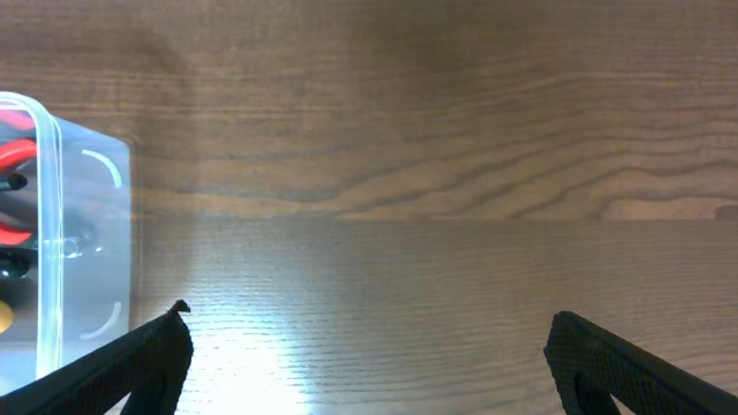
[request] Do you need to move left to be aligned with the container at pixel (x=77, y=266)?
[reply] yes
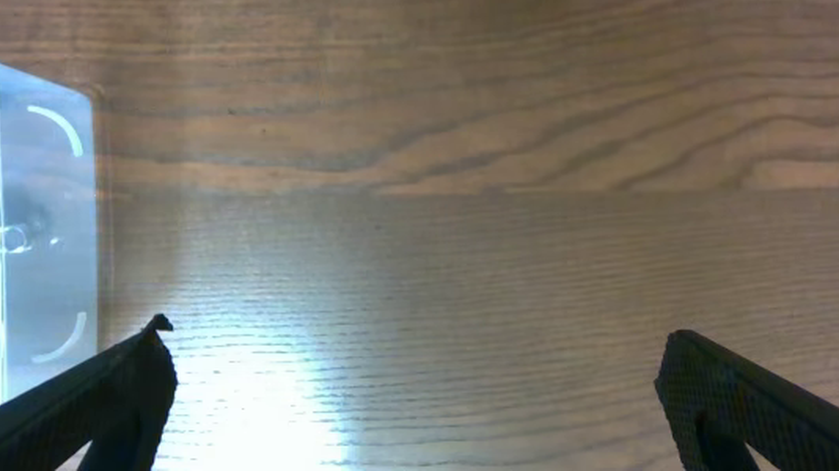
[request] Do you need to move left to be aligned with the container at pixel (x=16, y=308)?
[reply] yes
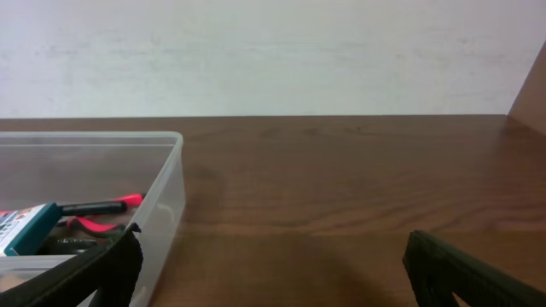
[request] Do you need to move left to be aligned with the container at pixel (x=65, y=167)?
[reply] yes
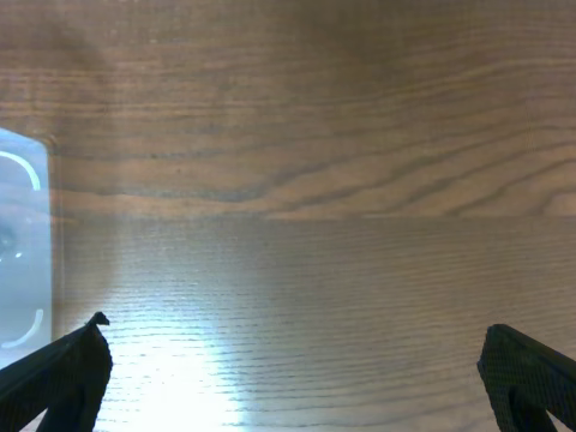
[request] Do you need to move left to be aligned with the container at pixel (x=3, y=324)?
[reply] yes
